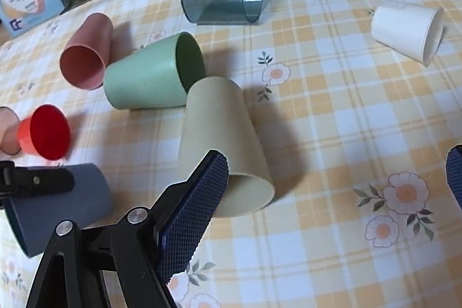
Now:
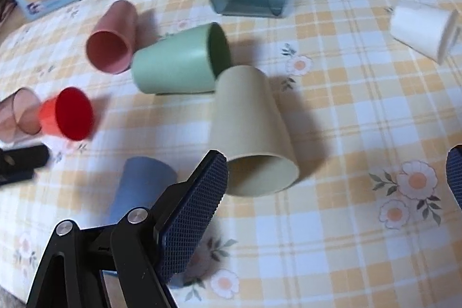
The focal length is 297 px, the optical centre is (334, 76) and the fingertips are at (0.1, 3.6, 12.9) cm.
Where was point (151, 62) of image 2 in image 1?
[123, 76]
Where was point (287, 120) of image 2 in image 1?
[262, 134]
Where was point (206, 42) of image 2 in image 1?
[175, 52]
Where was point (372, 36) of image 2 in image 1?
[353, 40]
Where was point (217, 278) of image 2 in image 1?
[196, 303]
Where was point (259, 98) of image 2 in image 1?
[231, 111]
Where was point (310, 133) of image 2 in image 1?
[288, 146]
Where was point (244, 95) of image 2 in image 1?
[216, 108]
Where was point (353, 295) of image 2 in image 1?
out of view
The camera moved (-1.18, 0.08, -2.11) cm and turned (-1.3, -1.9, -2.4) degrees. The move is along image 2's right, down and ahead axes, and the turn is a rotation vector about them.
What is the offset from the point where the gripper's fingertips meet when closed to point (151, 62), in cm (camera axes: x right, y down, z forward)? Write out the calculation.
Match in image 1: (123, 76)
Lens distortion: too large to triangulate
Estimated depth ≈ 27.0 cm
Right of the camera ≈ -19.4 cm
Down from the camera ≈ -1.5 cm
Offset = (right, down, depth) - fingertips = (-19.4, -1.5, 27.0) - (0.1, 3.6, 12.9) = (-19.5, -5.1, 14.1) cm
Would closing now pinch that exact spot? no
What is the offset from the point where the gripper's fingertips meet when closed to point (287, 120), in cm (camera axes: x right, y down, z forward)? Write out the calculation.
Match in image 1: (262, 134)
Lens distortion: small
Corrected for the turn = (262, 134) rotated by (1.3, 1.9, 2.4) degrees = (270, 124)
Disparity in x = 270 - 287 = -17 px
Pixels from centre = 270 - 334 = -64 px
Depth = (focal length * move right - pixels from centre * move ahead) / disparity = (297 * (-1.18) - (-64) * (-2.11)) / (-17) = (-350.46 - 135.04) / (-17) = -485.5 / (-17) = 28.6 cm
Right of the camera ≈ -4.6 cm
Down from the camera ≈ 4.4 cm
Offset = (right, down, depth) - fingertips = (-4.6, 4.4, 28.6) - (0.1, 3.6, 12.9) = (-4.7, 0.8, 15.7) cm
Would closing now pinch that exact spot? no
